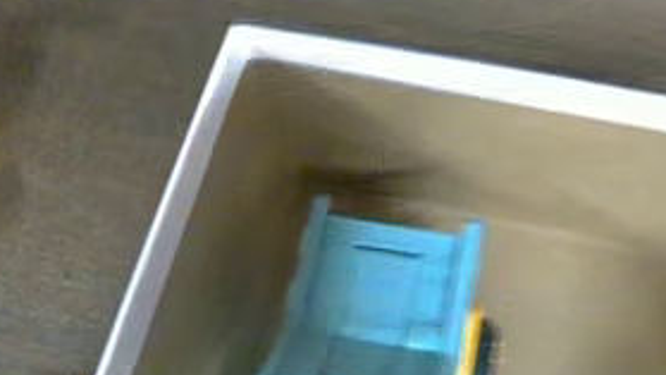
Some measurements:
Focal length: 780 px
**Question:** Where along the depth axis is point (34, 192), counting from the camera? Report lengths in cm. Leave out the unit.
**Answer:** 31.0

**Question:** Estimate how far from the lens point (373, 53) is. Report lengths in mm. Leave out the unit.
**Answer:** 193

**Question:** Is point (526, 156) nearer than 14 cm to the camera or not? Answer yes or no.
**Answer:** No.

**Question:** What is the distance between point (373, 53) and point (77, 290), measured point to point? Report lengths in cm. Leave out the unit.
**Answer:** 15.9

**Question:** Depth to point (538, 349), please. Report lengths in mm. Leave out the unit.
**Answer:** 255

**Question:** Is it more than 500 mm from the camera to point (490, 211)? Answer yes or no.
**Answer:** No.

